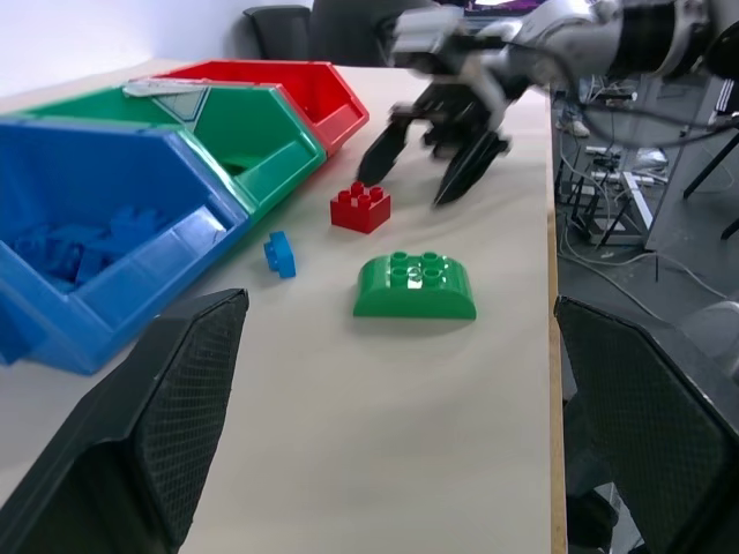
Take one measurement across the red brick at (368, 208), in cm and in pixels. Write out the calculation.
Real size ≈ 4.3 cm
Endpoints: (330, 201), (389, 213)
Apparent size = √((389 − 330)² + (213 − 201)²) = 60 px
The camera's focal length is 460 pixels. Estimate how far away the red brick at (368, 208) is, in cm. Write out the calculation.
Distance from the camera = focal length × real size / apparent size = 460 × 4.3 / 60 = 33.0 cm
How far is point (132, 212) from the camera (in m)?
0.27
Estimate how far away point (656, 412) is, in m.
0.07
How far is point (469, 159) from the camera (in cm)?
34.1
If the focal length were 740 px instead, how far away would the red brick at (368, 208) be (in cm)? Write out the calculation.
Distance from the camera = focal length × real size / apparent size = 740 × 4.3 / 60 = 53.0 cm
